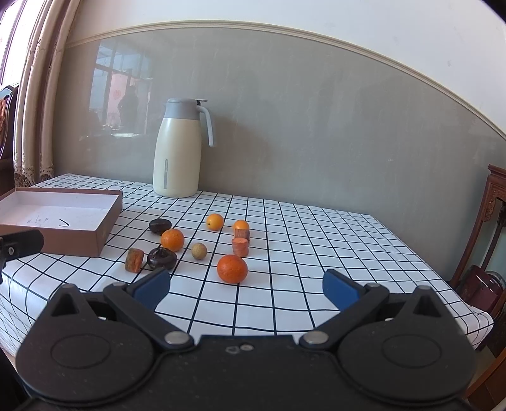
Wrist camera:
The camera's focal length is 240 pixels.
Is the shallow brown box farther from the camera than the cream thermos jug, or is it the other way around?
the cream thermos jug

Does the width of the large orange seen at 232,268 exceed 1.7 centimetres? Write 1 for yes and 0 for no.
1

